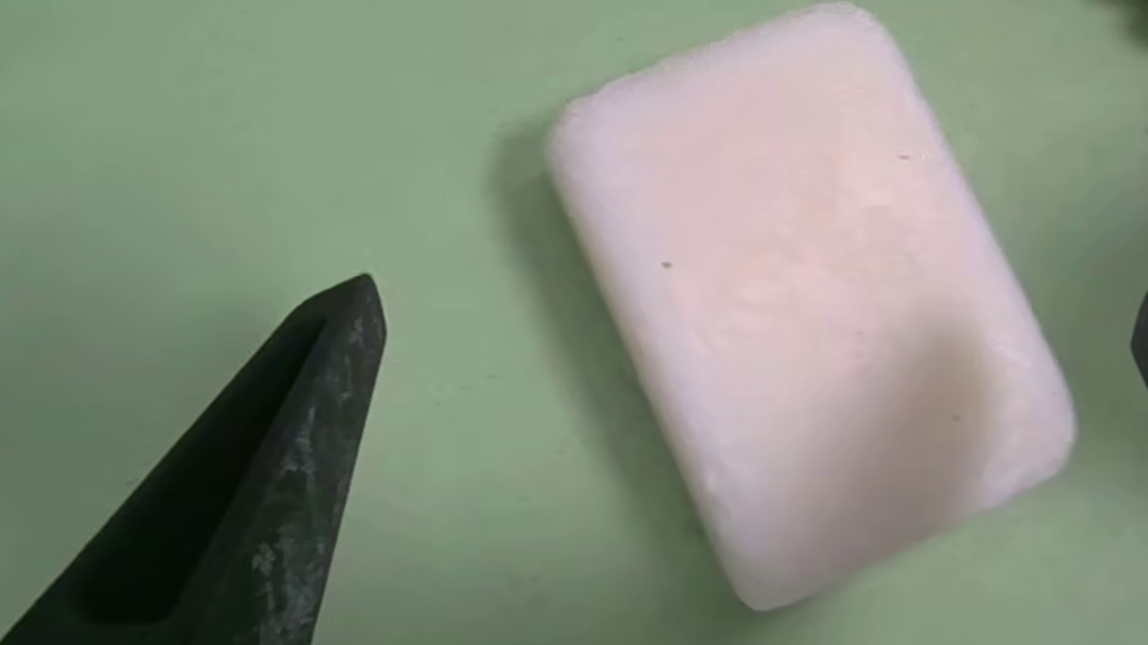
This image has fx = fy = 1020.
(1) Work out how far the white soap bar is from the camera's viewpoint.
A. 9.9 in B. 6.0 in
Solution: B
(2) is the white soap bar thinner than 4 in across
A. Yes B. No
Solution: A
